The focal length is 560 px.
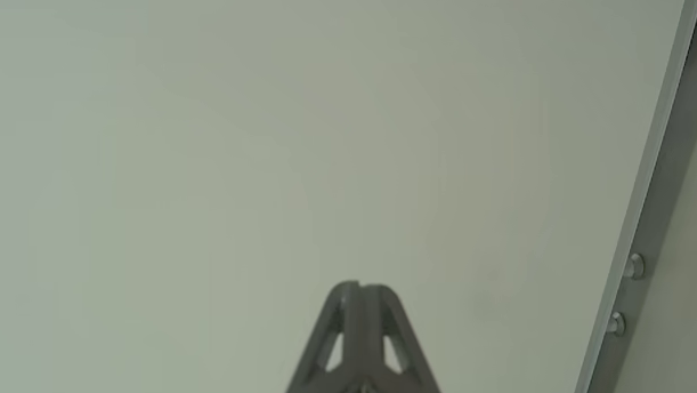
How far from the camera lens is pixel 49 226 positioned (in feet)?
2.137

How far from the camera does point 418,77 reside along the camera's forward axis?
2.066ft

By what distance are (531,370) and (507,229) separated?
0.243m

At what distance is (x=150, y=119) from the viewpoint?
2.040 ft

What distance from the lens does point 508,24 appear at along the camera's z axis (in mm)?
616

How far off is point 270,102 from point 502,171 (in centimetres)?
28.5

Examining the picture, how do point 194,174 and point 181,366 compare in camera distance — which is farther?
point 181,366

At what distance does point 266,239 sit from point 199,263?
90 mm

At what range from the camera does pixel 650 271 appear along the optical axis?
0.784 m

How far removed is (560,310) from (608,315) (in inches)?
2.92

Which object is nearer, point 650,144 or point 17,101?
point 17,101

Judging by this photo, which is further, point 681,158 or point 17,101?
point 681,158

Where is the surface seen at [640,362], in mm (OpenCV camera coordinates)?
(428, 243, 794)

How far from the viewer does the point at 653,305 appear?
0.774m

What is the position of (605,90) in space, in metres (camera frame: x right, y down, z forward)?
(0.293, -0.119, 0.651)

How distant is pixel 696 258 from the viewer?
69.1 centimetres

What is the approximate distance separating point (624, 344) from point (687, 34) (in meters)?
0.455

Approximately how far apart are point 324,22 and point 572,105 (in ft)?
0.973

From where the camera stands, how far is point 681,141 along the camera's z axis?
72.9 centimetres

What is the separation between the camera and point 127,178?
2.109 feet

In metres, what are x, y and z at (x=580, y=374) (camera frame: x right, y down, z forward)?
(0.348, 0.266, 0.813)
